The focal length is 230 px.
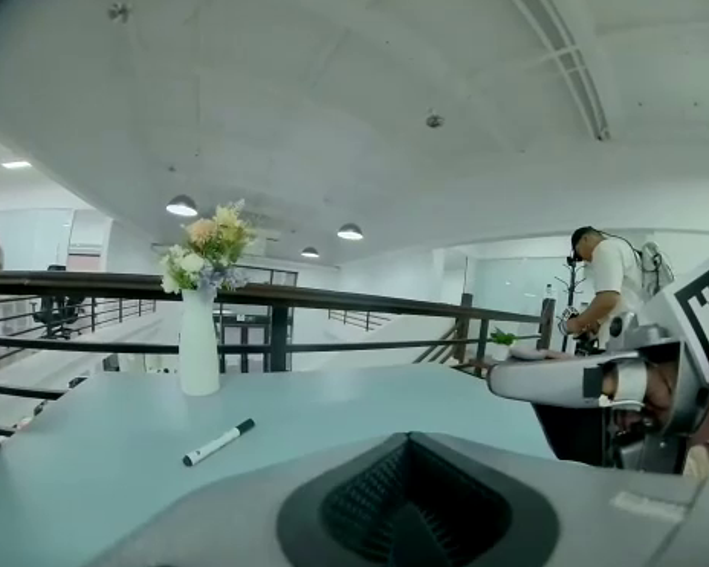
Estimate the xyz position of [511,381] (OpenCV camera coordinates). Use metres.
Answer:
(0.101, 0.062, 0.119)

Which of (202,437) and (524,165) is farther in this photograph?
(524,165)

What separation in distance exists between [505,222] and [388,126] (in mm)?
2133

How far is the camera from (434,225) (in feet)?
12.884

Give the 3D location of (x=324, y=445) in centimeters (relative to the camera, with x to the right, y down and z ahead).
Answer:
(-6.0, 26.6, 33.3)

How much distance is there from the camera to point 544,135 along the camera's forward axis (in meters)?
2.287

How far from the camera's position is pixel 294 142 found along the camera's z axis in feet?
11.696

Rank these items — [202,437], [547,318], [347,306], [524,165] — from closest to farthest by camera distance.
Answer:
[202,437]
[347,306]
[547,318]
[524,165]

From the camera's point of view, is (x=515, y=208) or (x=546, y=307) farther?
(x=515, y=208)

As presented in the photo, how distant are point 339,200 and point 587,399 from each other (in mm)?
5374

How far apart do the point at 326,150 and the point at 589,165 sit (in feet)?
12.347

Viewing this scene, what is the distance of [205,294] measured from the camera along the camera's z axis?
495 mm

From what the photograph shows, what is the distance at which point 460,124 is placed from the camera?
8.850ft

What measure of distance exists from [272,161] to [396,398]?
452.6cm

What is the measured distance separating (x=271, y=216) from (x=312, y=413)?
6.018 m

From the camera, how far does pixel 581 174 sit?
1929 millimetres

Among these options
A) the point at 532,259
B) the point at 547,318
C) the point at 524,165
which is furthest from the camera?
the point at 532,259

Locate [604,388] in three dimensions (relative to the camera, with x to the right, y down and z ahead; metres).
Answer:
(0.151, 0.060, 0.081)

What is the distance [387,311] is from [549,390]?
3.282 ft

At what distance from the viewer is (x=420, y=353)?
303.5 cm

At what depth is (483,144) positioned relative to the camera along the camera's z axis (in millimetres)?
2905

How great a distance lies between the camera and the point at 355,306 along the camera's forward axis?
3.312 ft

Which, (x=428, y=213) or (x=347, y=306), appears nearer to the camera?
(x=347, y=306)
